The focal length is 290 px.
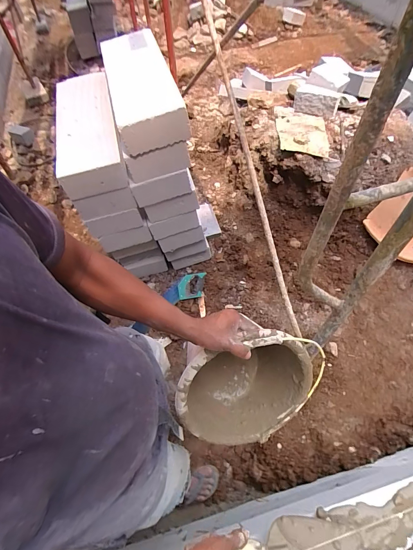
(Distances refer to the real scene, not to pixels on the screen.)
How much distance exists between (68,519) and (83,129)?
3.794 ft

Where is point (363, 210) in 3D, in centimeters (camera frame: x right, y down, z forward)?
(82.1, -33.9, 155.7)

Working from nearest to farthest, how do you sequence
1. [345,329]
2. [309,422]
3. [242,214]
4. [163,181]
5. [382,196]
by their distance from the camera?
1. [382,196]
2. [163,181]
3. [309,422]
4. [345,329]
5. [242,214]

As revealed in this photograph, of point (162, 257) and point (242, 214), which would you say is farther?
point (242, 214)

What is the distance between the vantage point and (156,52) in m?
1.153

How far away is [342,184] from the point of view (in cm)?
39.1

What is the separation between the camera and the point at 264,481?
1111 millimetres

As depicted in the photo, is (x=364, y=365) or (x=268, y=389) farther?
(x=364, y=365)

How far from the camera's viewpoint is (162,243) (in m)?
1.324

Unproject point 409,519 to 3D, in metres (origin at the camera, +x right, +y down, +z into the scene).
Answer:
(0.417, 0.502, 0.605)

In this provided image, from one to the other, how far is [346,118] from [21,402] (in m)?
1.883

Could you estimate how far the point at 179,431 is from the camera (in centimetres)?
59.6

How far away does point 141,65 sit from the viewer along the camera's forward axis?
120.2 cm

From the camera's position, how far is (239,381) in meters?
0.768

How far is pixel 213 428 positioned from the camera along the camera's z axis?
672mm

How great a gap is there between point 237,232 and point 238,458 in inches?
44.17

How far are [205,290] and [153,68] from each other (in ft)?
3.238

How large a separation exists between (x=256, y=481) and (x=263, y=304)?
0.729 m

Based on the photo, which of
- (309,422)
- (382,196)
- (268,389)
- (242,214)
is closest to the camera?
(382,196)

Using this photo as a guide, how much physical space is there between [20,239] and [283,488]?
1244mm

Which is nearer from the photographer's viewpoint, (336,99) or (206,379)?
(206,379)

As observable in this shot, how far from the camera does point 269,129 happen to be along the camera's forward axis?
5.455 feet

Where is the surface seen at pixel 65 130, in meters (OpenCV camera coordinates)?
(-0.516, -0.529, 1.076)
